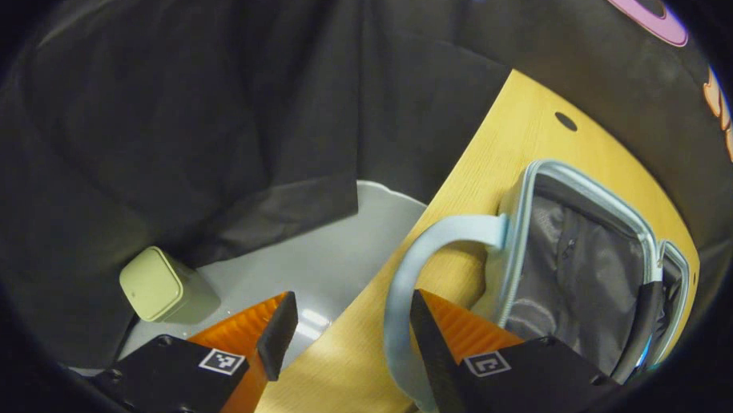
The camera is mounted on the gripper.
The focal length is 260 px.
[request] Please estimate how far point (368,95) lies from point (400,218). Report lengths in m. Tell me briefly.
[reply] I get 0.528 metres.
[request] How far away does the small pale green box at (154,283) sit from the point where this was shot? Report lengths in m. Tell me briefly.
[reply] I'd estimate 0.419 metres.
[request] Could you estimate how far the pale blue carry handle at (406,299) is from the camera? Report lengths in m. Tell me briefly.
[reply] The depth is 0.132 metres.
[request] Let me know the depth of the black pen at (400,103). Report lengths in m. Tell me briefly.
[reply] This photo doesn't show any black pen.
